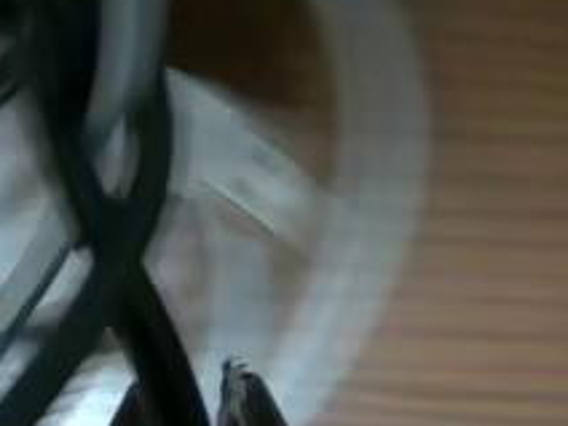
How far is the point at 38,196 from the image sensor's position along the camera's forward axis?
12.6cm

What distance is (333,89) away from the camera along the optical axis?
5.06 inches

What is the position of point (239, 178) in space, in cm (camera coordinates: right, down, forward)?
(-0.7, -0.5, 13.1)

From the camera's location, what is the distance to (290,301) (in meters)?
0.139

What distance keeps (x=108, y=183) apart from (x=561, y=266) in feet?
0.239

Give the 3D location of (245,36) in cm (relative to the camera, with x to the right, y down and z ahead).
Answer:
(-0.6, -2.5, 12.4)

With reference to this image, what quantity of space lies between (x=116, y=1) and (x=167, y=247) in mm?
38

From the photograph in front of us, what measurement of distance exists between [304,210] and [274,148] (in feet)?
0.036

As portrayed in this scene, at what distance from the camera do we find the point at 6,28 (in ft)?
0.382

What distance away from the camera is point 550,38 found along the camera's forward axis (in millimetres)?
132

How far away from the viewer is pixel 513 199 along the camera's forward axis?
139 millimetres

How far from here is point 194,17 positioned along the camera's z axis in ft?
0.398

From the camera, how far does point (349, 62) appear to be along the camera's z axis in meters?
0.128

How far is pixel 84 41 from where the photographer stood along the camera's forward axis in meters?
0.119

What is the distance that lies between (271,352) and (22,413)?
0.040 metres

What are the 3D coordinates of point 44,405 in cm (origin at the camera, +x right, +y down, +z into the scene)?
(-3.8, 3.0, 13.4)

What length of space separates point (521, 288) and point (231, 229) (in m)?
0.048

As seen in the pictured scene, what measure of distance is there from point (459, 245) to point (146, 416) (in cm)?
6.8
